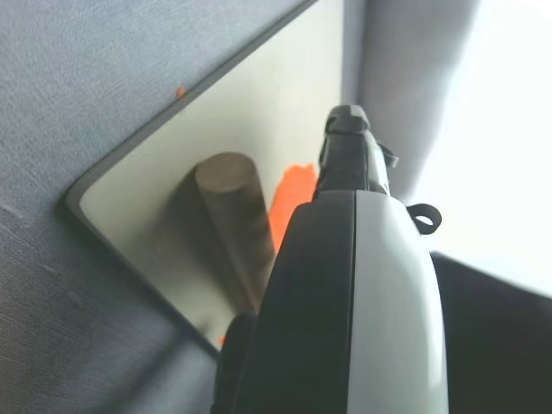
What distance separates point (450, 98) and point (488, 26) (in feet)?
0.250

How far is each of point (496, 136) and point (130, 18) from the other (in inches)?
15.02

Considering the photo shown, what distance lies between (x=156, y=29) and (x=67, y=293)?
0.093 meters

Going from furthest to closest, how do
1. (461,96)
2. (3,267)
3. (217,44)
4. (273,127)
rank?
(461,96)
(273,127)
(217,44)
(3,267)

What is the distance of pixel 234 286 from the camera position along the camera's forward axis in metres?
0.196

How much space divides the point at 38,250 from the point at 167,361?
0.106m

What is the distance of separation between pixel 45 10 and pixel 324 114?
0.672ft

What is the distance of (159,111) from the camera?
113 millimetres

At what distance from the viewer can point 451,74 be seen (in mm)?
292

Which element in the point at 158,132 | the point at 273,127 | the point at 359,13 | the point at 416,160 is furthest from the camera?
the point at 416,160

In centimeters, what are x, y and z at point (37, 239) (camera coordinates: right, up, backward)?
(-6.9, -1.0, -8.8)

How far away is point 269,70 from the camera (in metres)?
0.159

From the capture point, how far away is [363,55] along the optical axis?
32.2 cm

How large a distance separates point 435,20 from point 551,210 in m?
0.299

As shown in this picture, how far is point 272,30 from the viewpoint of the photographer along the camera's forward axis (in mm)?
157

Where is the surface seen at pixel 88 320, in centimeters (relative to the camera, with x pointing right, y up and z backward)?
(-6.9, -4.2, -11.2)

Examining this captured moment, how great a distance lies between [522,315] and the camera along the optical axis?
1.487 feet

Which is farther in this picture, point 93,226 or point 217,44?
point 217,44

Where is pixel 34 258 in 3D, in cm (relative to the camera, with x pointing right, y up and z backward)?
(-7.0, -1.5, -8.9)

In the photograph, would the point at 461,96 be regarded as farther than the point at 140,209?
Yes

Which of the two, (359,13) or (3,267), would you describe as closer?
(3,267)

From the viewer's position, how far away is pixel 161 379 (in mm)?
165

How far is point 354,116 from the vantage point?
118mm
